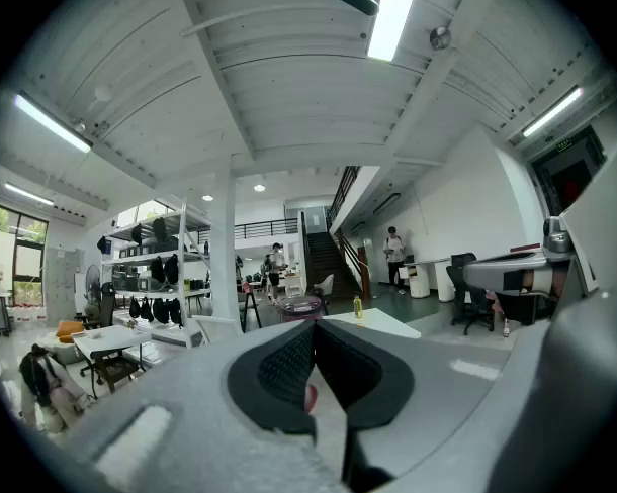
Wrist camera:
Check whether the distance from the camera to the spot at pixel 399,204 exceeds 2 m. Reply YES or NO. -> YES
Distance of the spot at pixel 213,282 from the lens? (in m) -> 1.58 m
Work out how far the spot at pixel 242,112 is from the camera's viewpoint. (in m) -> 1.24 m
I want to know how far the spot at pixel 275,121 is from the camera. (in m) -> 1.45 m
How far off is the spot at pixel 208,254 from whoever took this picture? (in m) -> 1.75 m
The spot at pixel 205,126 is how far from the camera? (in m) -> 1.29 m
